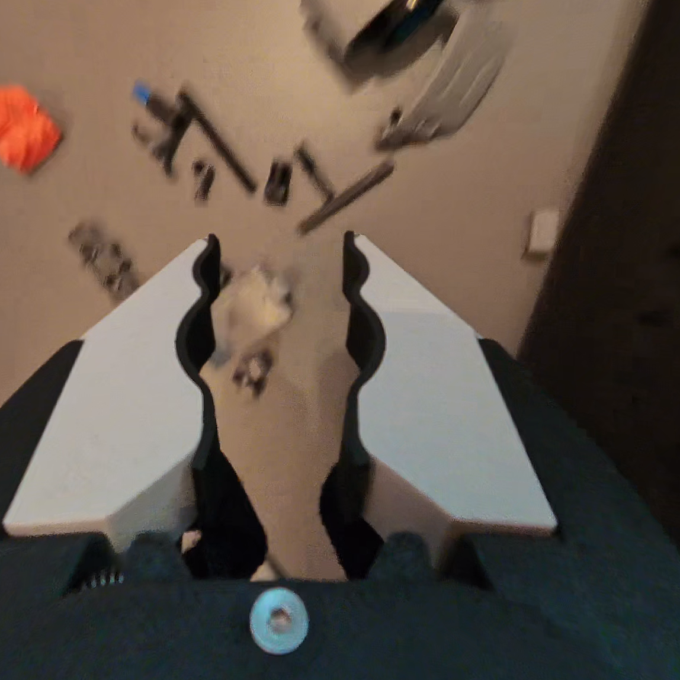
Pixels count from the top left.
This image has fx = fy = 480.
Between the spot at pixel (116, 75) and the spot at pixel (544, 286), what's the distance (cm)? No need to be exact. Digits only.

18

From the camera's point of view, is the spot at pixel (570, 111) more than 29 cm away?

no

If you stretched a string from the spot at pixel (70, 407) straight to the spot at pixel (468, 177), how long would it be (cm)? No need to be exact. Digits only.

16

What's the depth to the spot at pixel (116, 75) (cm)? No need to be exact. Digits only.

17

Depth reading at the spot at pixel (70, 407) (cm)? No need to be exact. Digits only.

8

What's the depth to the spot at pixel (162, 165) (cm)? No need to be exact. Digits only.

17

